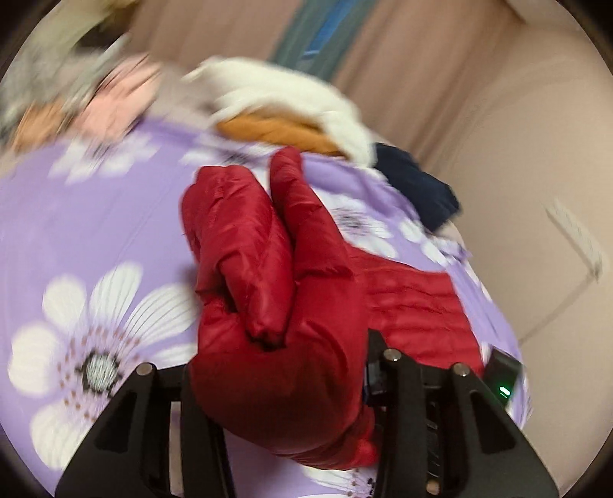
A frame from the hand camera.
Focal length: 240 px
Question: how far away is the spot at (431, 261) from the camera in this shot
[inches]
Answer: 26.9

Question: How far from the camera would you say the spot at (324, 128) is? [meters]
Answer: 0.677

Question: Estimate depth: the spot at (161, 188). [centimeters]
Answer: 39.5

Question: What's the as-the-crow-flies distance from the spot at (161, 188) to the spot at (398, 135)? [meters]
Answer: 1.908

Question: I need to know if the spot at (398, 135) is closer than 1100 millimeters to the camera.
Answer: Nope

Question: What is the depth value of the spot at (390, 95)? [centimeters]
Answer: 151.3

